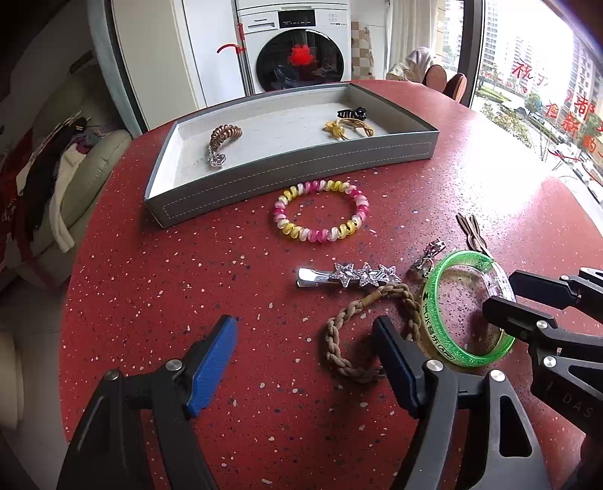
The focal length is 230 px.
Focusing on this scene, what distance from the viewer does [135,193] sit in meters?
0.233

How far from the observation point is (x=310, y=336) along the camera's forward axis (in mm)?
124

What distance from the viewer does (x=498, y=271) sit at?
0.116 m

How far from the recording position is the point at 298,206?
18.2 cm

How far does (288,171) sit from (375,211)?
0.255 ft

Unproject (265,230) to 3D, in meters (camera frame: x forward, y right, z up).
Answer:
(0.171, -0.028, 0.020)

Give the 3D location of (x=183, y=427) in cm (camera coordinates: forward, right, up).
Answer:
(4.5, -3.3, -4.7)

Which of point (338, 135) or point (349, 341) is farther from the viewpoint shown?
point (338, 135)

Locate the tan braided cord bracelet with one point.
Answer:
[361,328]

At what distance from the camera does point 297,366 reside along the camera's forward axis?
0.375ft

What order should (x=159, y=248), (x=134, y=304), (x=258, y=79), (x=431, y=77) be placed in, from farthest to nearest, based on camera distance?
(x=258, y=79) → (x=431, y=77) → (x=159, y=248) → (x=134, y=304)

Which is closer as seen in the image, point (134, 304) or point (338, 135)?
point (134, 304)

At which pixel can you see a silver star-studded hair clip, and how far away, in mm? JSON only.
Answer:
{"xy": [348, 275], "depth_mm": 133}

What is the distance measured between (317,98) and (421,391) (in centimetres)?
39.5

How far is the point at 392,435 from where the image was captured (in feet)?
0.285

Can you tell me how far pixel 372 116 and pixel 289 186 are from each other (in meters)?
0.201

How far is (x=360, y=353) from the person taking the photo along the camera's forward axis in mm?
115

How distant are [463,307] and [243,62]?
1175 mm

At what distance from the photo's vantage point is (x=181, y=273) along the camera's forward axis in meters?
0.155
